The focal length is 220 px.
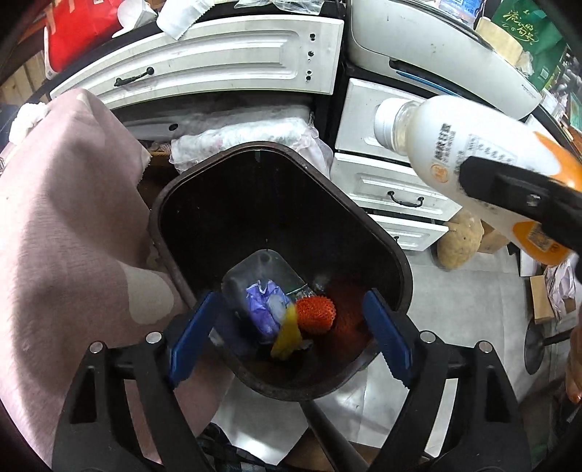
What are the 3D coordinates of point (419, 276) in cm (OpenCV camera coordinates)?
(50.3, 16.2, 77.0)

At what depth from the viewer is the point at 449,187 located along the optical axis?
92mm

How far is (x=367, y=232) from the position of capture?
0.246 m

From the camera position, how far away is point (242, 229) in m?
0.436

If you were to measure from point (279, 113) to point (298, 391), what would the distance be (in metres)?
0.471

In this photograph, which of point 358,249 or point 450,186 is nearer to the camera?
point 450,186

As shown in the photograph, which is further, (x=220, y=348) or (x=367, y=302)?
(x=220, y=348)

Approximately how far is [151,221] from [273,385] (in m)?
0.217

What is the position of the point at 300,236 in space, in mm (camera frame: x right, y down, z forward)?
(15, 2, 404)

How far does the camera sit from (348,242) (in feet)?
0.949

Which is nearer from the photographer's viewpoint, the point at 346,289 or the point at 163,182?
the point at 346,289

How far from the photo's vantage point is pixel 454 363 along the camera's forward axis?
0.055 m

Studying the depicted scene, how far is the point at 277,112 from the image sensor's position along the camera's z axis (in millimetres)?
425

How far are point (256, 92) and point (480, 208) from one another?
556mm

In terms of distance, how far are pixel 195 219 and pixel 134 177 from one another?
11.6 centimetres

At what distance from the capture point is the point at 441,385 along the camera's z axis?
0.147ft

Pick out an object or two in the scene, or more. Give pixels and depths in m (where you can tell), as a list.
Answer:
- orange-red foam net (315, 312)
- dark oval plastic bin (397, 261): 0.223 m

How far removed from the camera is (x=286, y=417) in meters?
0.536
